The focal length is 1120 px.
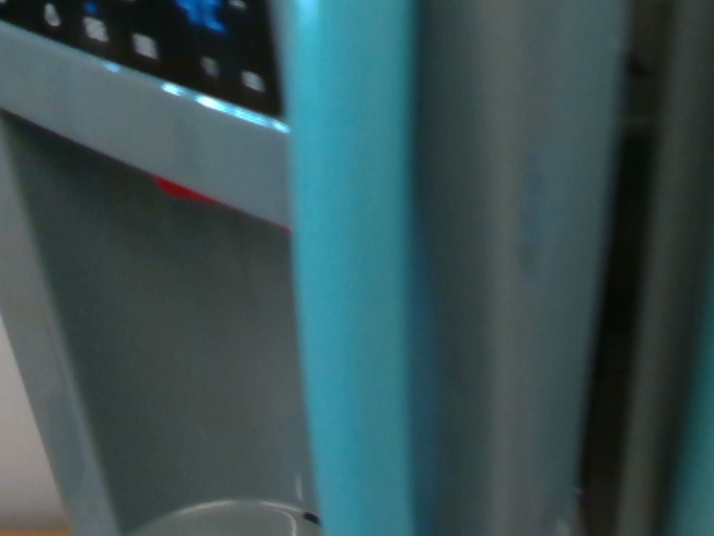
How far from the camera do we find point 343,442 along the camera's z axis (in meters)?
0.196

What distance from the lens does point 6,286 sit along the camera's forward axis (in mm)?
296

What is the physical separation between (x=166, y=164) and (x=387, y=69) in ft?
0.251

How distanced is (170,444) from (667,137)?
170 millimetres

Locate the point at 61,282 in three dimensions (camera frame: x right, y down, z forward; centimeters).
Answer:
(-7.4, 0.4, 28.8)

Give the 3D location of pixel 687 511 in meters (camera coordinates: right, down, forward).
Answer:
(0.089, 0.066, 0.297)

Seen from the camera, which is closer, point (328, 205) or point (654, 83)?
point (328, 205)

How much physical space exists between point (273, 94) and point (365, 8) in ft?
0.140

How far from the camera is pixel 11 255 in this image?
28.8 centimetres

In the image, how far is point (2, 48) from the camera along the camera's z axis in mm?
247

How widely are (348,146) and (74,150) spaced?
0.409ft

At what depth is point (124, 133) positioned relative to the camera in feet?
0.768

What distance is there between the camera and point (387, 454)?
0.199 m

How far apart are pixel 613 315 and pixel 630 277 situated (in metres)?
0.014

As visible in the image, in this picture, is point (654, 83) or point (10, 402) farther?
point (10, 402)

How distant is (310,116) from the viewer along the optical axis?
0.556ft

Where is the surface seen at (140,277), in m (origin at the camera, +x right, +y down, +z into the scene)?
(-0.057, 0.003, 0.301)

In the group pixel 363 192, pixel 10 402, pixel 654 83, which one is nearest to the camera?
pixel 363 192

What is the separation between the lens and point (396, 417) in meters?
0.196

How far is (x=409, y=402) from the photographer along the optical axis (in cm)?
20.0

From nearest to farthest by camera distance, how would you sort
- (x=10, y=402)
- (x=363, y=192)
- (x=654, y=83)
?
(x=363, y=192) → (x=654, y=83) → (x=10, y=402)

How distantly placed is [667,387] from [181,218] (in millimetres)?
134

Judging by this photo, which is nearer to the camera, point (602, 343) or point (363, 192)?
point (363, 192)
